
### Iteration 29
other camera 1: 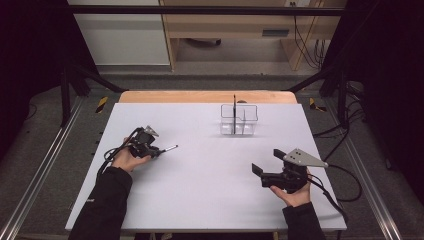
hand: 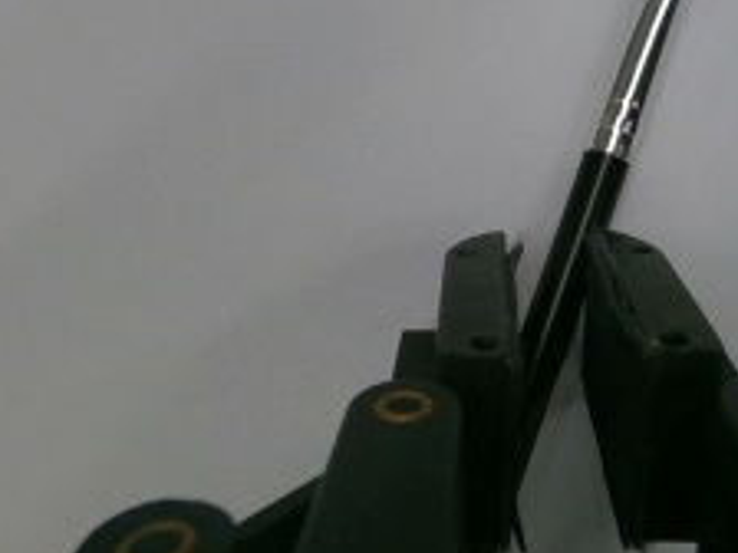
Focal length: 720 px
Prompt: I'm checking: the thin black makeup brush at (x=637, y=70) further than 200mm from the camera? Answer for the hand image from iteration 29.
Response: no

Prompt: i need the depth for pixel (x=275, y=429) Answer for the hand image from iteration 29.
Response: 116mm


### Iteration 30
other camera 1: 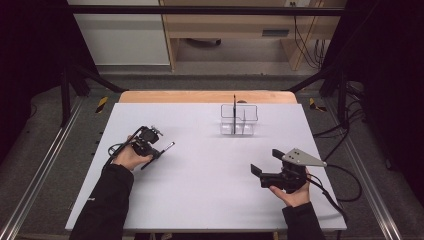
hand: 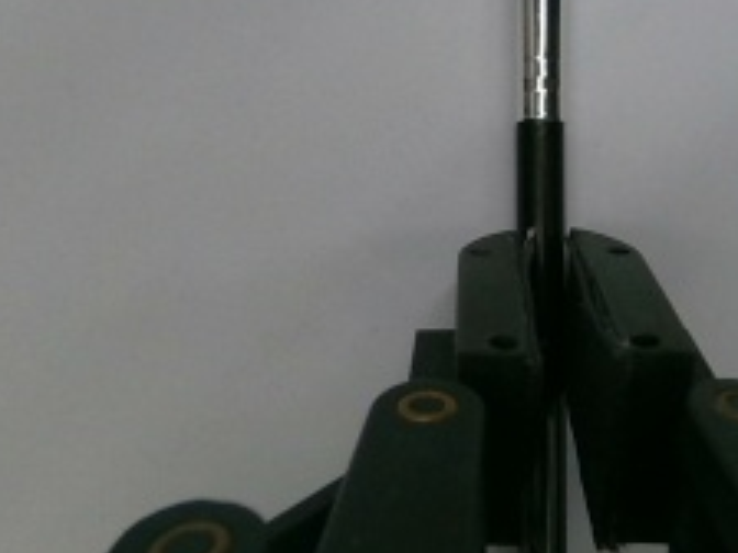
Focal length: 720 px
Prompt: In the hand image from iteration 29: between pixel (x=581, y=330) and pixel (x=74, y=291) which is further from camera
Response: pixel (x=74, y=291)

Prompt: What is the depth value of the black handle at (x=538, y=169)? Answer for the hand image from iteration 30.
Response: 103mm

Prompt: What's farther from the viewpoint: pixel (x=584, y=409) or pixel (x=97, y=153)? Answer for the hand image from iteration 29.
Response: pixel (x=97, y=153)

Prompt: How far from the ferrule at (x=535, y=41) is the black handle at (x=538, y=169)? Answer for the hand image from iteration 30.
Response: 21mm

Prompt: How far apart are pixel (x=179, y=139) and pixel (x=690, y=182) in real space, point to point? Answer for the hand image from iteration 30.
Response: 81mm

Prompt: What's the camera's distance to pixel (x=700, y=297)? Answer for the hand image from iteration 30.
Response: 106mm

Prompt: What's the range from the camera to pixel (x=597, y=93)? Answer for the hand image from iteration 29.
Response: 116mm

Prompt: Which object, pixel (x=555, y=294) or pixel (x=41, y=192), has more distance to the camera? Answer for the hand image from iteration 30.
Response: pixel (x=41, y=192)

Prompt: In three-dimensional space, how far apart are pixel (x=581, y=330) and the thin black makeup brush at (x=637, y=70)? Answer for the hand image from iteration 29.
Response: 49mm

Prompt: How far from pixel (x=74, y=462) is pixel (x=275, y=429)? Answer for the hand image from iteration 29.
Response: 32mm

